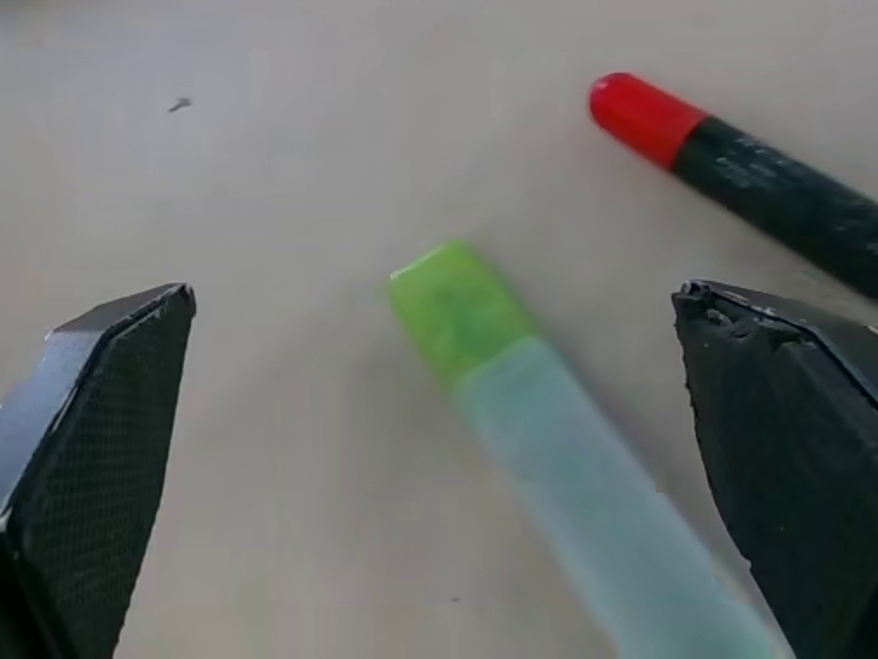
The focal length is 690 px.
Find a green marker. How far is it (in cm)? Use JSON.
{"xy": [623, 545], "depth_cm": 10.7}
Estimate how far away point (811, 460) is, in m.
0.067
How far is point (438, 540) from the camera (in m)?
0.115
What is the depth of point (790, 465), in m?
0.070
